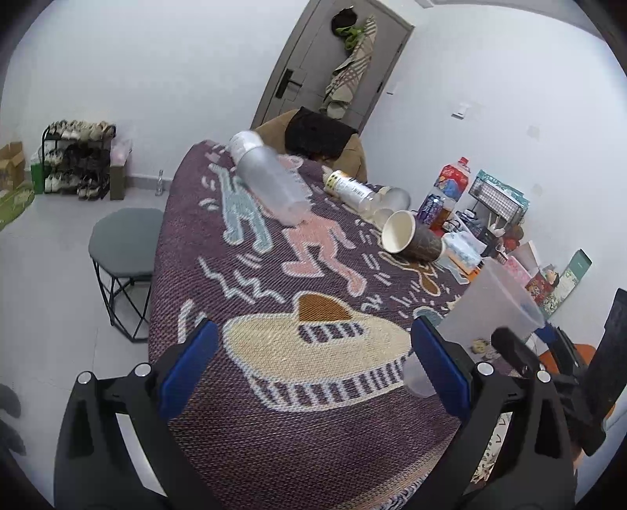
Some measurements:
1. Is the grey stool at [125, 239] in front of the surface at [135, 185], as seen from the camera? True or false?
True
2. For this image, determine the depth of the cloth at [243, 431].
13.2 cm.
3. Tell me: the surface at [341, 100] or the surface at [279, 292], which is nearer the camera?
Pretty sure it's the surface at [279, 292].
